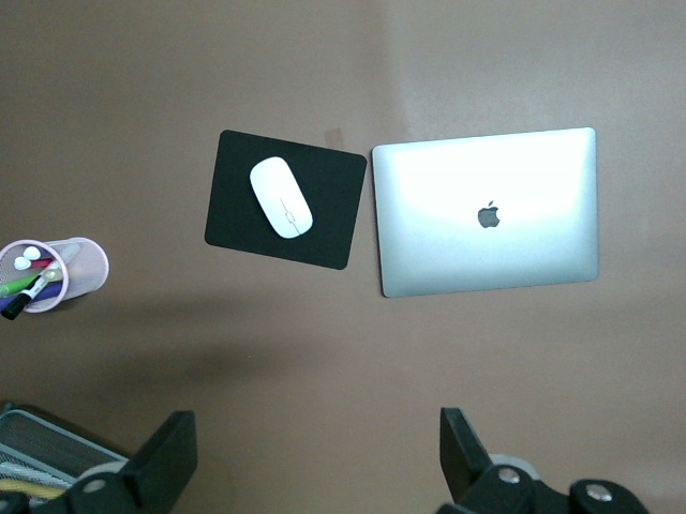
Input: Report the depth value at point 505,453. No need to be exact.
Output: 62 cm
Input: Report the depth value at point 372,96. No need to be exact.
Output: 56 cm
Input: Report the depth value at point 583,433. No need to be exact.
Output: 61 cm
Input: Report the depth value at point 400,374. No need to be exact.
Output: 61 cm
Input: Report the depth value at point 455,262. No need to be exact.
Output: 58 cm
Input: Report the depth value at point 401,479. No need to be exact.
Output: 63 cm
